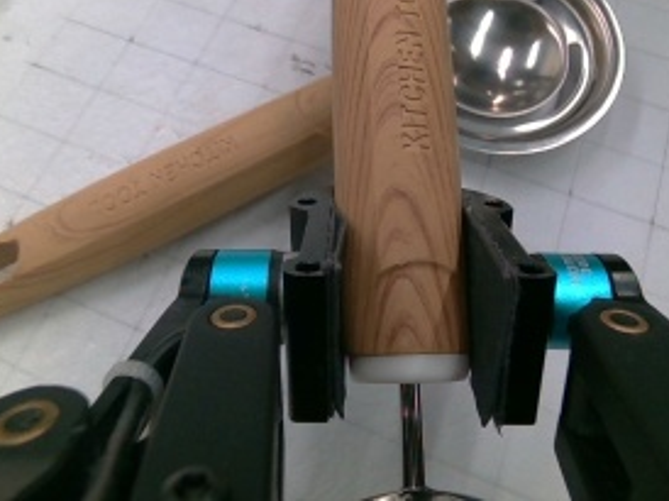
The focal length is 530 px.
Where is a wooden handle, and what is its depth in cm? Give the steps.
Location: (208, 174)
Edges: (111, 176), (145, 250)
Size in pixels = √((145 - 111)² + (250 - 176)²) = 81 px
Physical size ≈ 2.0 cm
Distance from the camera = focal length · physical size / size in pixels = 530 · 2.0 / 81 = 13.1 cm
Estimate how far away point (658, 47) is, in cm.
17.1
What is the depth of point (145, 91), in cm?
16.2
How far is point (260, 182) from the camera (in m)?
0.139
